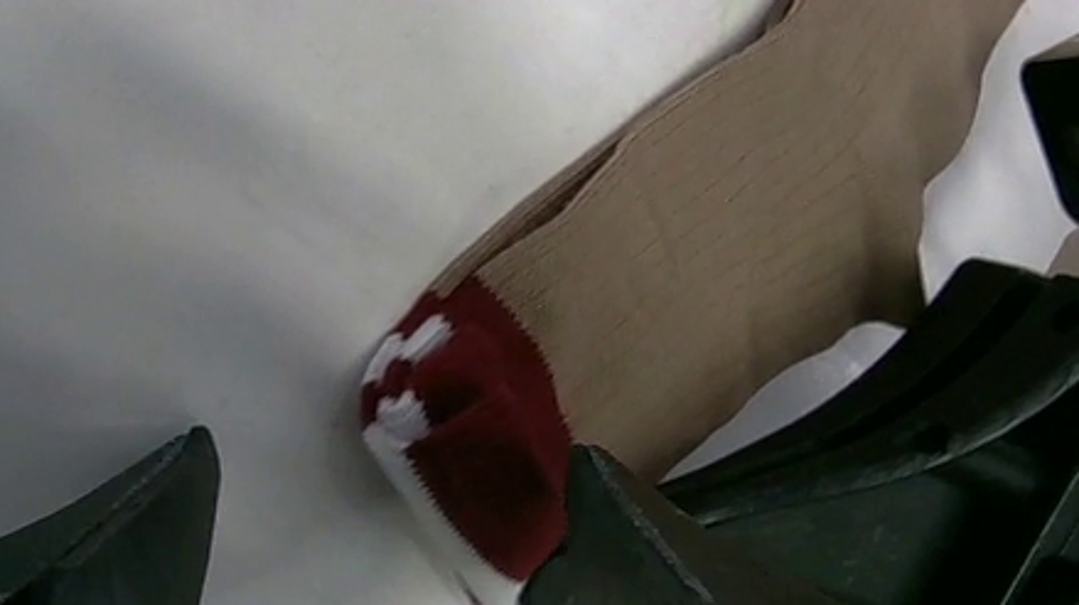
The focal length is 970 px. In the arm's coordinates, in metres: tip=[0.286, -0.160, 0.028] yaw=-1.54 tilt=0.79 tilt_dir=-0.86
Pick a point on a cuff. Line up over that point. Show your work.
Cuff: at (468, 441)
Where the gripper would land: (366, 444)
Error right in the image ≈ 0.014 m
Error up in the image ≈ 0.000 m
Image right, in the arm's axes = (cos(yaw), sin(yaw)) = (cos(-1.54), sin(-1.54)) = (0.031, -1.000)
Image up, in the arm's axes = (-sin(yaw), cos(yaw)) = (1.000, 0.031)
Move = error right × image right + error up × image up = 0.014 × (0.031, -1.000) + 0.000 × (1.000, 0.031) = (0.000, -0.014) m
New position = tip + move = (0.286, -0.160) + (0.000, -0.014) = (0.286, -0.174) m
Distance to move = √(0.000² + (-0.014)²) = 0.014 m
Lined up to begin with (within 0.02 m)? 0.014 < 0.02, so yes
